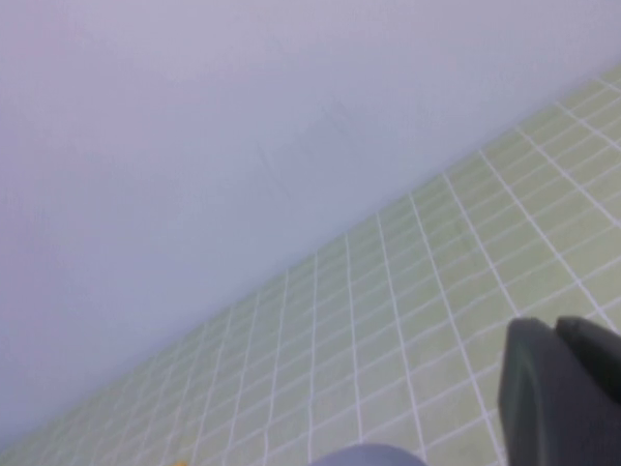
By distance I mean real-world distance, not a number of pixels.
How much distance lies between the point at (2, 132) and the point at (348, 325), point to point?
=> About 46.1 centimetres.
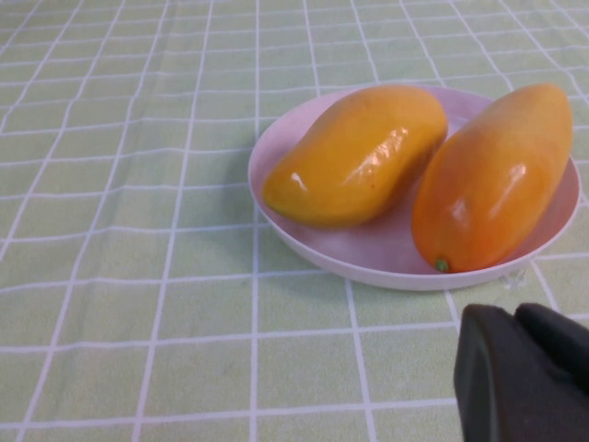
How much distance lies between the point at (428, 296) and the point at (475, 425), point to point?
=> About 17.1 centimetres.
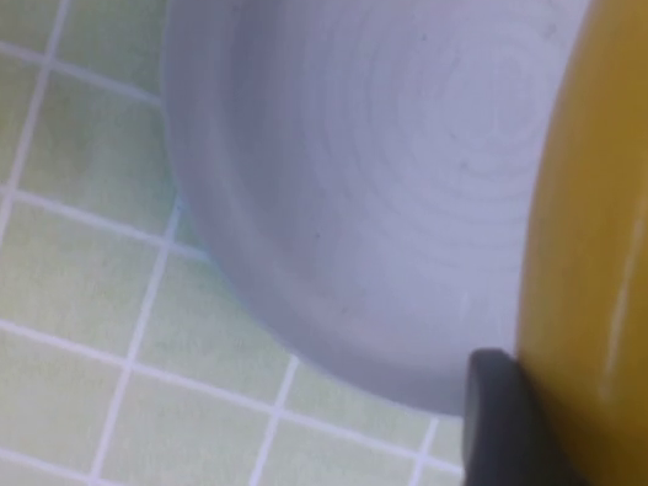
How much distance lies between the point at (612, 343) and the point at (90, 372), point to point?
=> About 18.3 centimetres.
